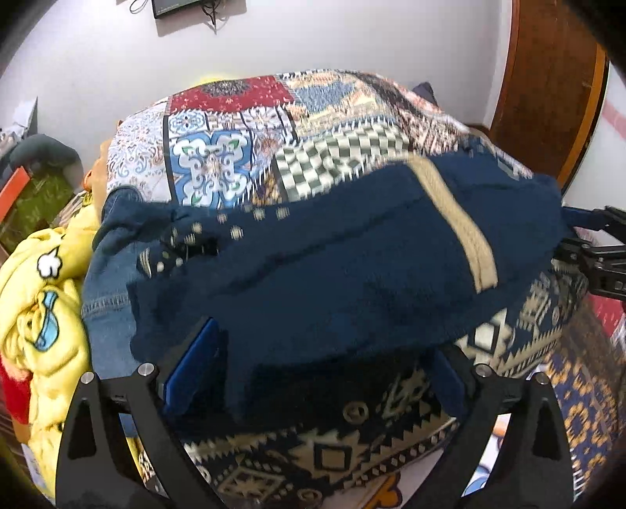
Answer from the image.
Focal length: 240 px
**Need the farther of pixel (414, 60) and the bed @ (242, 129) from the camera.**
pixel (414, 60)

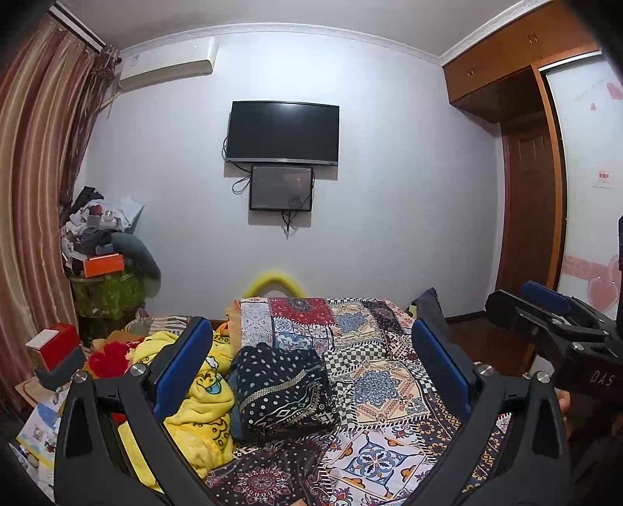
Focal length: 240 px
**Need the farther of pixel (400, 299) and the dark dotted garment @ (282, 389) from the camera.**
pixel (400, 299)

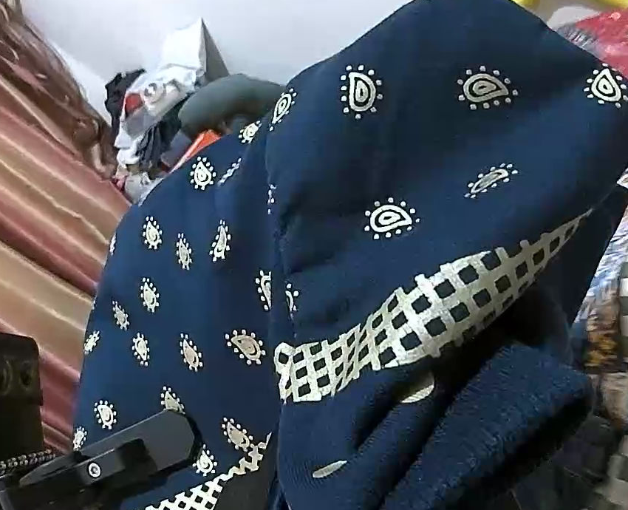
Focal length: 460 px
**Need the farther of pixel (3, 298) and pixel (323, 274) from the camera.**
pixel (3, 298)

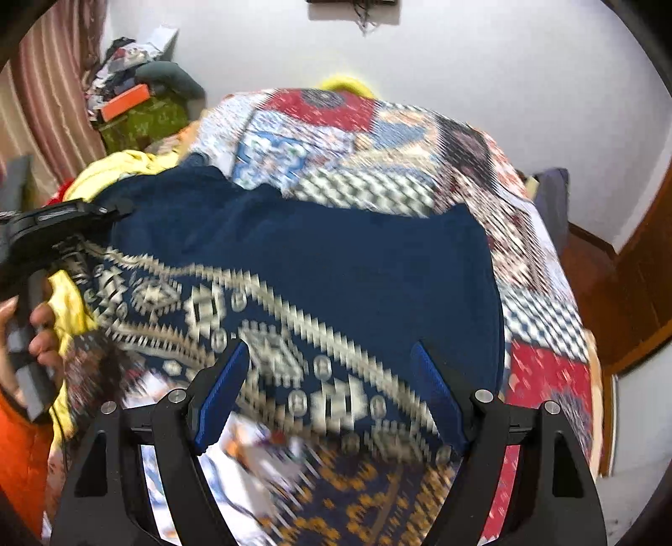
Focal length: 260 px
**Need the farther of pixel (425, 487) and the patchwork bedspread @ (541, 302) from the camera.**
the patchwork bedspread @ (541, 302)

